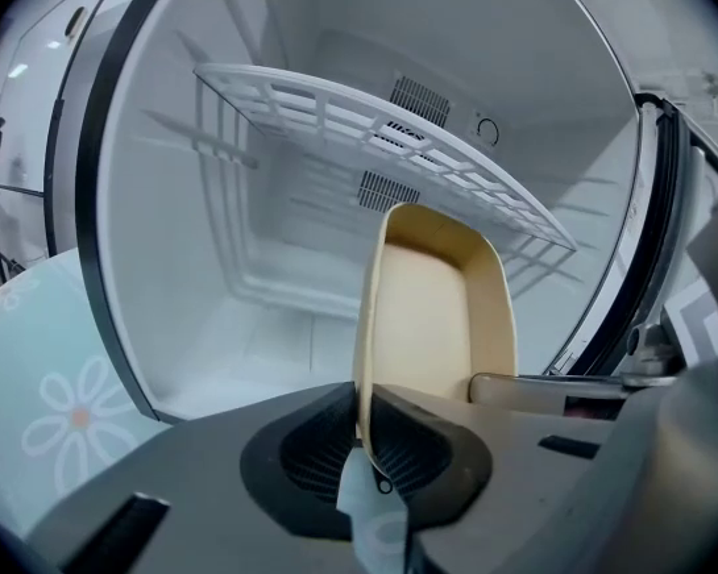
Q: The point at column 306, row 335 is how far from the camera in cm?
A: I'd estimate 24.4 cm.
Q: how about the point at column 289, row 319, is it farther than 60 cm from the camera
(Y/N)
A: N
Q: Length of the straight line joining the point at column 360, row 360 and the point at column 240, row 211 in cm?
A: Estimated: 20.7 cm.
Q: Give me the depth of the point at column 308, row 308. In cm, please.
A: 28.4 cm.
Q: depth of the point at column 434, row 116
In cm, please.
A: Its depth is about 21.8 cm.
